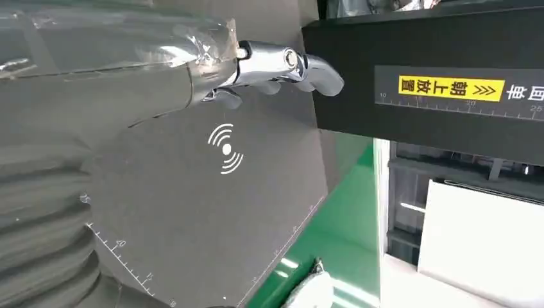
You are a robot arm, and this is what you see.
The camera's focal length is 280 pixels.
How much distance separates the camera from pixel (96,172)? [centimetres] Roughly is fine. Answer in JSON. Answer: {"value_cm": 20}
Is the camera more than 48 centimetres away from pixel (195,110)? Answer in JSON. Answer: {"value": false}
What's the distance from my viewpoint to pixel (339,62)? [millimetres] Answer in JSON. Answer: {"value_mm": 339}
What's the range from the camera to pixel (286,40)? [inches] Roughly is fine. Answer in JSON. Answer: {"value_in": 13}
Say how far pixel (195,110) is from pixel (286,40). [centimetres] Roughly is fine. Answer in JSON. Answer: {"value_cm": 15}
